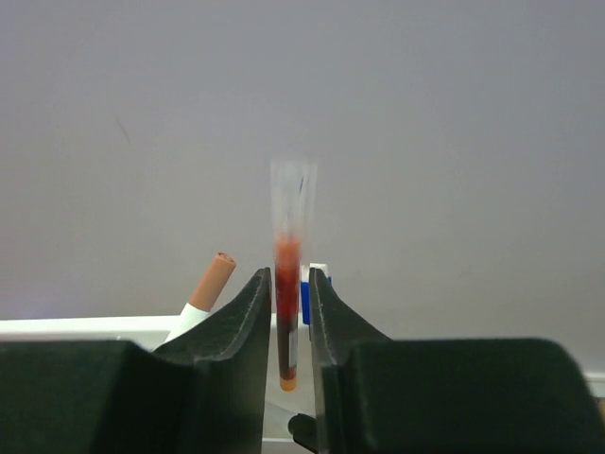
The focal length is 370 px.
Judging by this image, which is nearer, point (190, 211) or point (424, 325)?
point (190, 211)

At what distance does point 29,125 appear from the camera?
0.853 ft

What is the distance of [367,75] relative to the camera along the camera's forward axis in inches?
8.12

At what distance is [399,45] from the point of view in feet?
0.633

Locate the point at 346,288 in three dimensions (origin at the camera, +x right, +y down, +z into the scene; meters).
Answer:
(0.039, 0.056, 0.353)

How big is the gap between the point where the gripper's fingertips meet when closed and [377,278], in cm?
20.2

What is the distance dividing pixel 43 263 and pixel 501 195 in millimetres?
441

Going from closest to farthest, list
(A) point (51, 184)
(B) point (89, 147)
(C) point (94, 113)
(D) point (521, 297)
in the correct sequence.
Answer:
(C) point (94, 113) < (B) point (89, 147) < (A) point (51, 184) < (D) point (521, 297)

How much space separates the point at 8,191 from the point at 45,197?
3.3 centimetres

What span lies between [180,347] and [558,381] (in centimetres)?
6.5

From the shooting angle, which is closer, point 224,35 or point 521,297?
point 224,35

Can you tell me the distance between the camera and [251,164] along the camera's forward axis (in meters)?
0.261

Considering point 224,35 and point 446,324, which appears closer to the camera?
point 224,35

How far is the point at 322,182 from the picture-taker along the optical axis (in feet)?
0.869

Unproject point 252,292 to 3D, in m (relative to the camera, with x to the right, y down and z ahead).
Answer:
(-0.017, 0.020, 0.118)

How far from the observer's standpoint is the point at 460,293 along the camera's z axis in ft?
1.110

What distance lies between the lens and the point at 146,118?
245 millimetres

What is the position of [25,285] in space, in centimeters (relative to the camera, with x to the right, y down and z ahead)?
(-32.8, 6.6, 43.1)

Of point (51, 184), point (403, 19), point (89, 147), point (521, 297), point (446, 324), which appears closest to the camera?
point (403, 19)

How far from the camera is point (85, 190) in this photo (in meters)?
0.301

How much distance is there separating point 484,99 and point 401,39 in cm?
6.0

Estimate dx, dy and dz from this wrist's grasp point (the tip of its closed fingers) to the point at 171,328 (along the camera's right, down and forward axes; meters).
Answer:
(-0.070, 0.037, 0.060)

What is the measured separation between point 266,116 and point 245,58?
1.46 inches

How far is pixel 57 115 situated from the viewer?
25.2cm

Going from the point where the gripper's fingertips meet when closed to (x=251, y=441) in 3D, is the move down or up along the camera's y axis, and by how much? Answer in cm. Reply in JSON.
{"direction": "down", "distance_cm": 4.1}

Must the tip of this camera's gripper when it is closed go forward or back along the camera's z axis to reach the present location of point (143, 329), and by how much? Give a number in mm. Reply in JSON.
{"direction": "forward", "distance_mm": 61}

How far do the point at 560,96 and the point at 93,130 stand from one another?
294 mm
